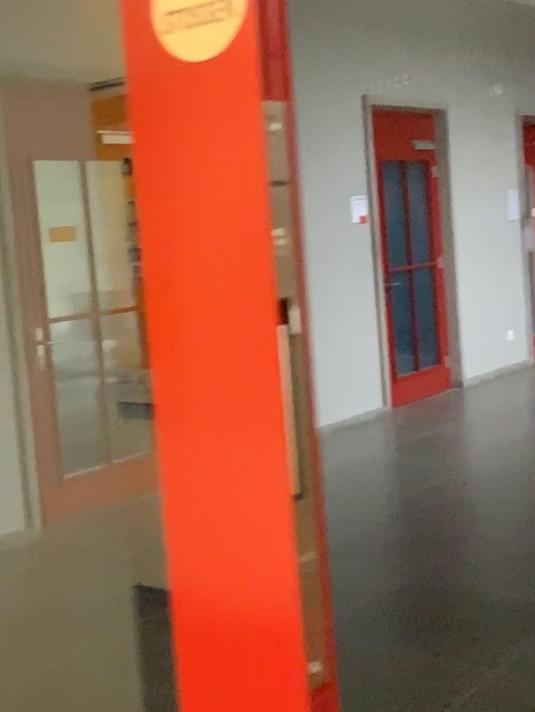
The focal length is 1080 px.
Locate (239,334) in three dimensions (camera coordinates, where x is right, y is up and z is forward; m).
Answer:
(-0.01, 0.01, 0.55)

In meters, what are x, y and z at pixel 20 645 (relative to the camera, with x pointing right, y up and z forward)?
(-0.32, -0.38, 1.41)

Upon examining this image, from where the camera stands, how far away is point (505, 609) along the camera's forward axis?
414 centimetres

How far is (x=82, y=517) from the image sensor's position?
58.7 inches

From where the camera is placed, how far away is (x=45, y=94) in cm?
143

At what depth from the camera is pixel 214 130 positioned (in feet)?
1.79

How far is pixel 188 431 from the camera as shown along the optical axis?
0.59 metres

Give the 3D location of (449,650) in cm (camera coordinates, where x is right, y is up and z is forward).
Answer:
(62, -101, 379)

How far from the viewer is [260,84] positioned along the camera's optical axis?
54cm

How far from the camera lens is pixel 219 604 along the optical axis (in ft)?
1.92

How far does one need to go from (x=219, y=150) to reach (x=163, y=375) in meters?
0.13

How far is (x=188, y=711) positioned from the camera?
0.61 m

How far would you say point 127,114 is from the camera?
0.59 meters
